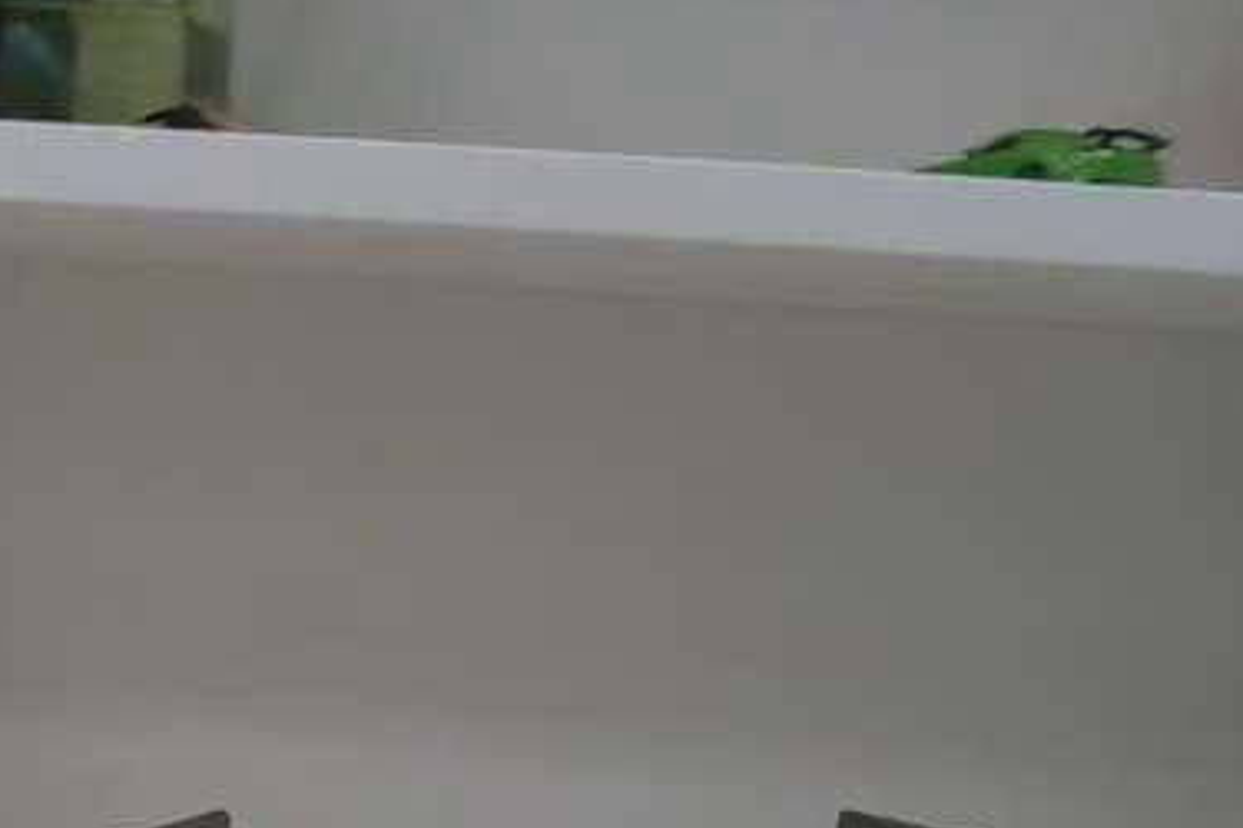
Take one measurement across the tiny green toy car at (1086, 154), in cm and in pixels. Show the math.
Physical size ~ 4.9 cm
Edge pixels: (974, 149), (1166, 159)
Apparent size = sqrt((1166 - 974)**2 + (159 - 149)**2) = 192 px
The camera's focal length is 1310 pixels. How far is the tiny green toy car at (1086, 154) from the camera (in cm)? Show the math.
Distance = focal length * physical size / apparent size = 1310 * 4.9 / 192 = 33.4 cm
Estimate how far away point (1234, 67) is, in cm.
50.8
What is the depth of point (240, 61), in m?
0.523
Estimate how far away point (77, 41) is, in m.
0.404
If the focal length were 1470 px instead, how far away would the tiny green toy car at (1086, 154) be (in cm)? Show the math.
Distance = focal length * physical size / apparent size = 1470 * 4.9 / 192 = 37.5 cm
